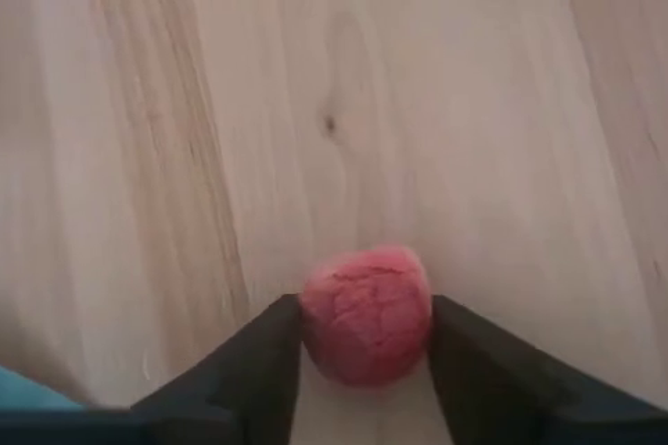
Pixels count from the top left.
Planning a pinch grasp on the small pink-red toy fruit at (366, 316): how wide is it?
2.7 centimeters.
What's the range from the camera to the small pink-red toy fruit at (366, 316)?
9.0 centimeters.
